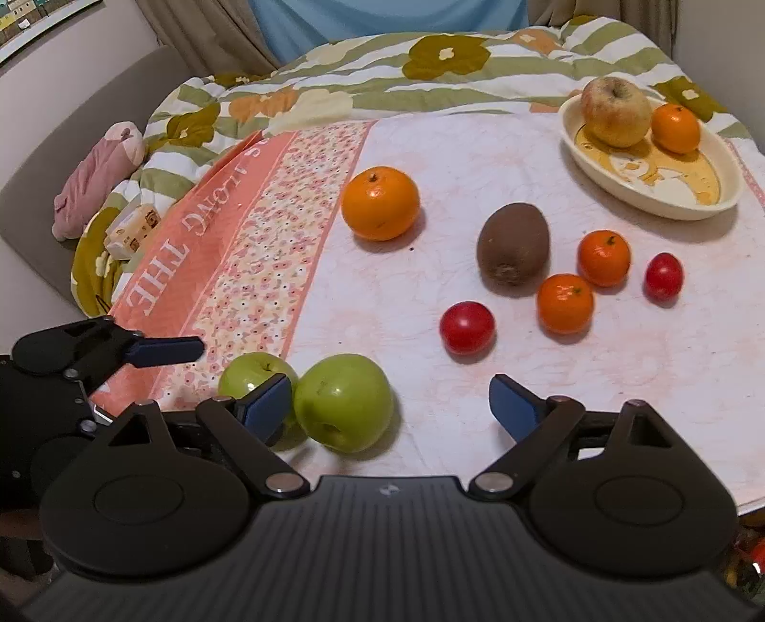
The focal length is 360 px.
- Give me the range from the camera to the kiwi at (514, 240). I need it in millimeters.
- Approx. 211 millimeters.
- What's the z-distance of the cream plate at (657, 180) from the camera in millimeters?
- Approx. 244 millimeters.
- How much jaw opening does the small orange at (381, 199) require in millimeters?
- Approx. 59 millimeters.
